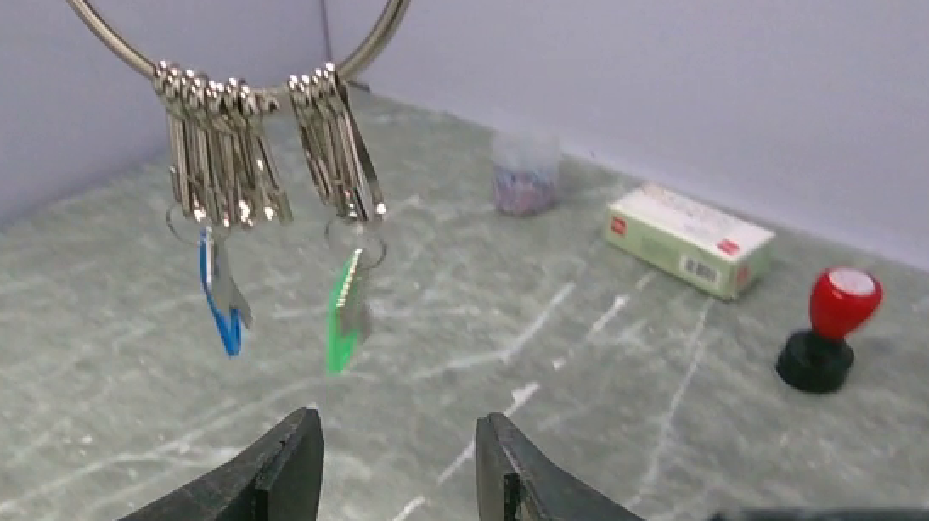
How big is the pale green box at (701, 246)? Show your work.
True span ~ 12.5 cm
Opposite edges: (608, 208), (765, 273)
Apparent span = sqrt((765 - 608)**2 + (273 - 208)**2) = 170 px
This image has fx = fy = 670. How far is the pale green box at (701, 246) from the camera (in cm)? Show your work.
Distance = focal length * true span / apparent span = 670 * 12.5 / 170 = 49.3 cm
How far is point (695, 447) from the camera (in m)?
0.39
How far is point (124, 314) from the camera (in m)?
0.52
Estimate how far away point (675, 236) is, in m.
0.49
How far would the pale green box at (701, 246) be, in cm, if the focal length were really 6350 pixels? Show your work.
Distance = focal length * true span / apparent span = 6350 * 12.5 / 170 = 466.9 cm
